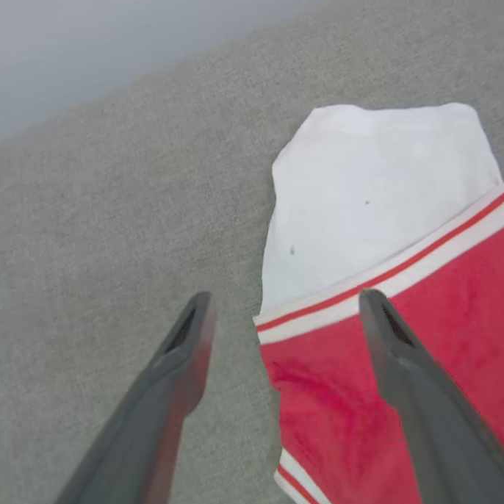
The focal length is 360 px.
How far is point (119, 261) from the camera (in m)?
0.23
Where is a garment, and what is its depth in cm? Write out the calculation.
Pixel: (382, 170)
Edge pixels: (270, 222), (480, 123)
Apparent size = sqrt((480 - 270)**2 + (222 - 123)**2) = 232 px
Actual size ~ 15.2 cm
Depth = focal length * actual size / apparent size = 360 * 15.2 / 232 = 23.6 cm
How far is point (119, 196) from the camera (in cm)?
24.0
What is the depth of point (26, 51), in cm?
34.1
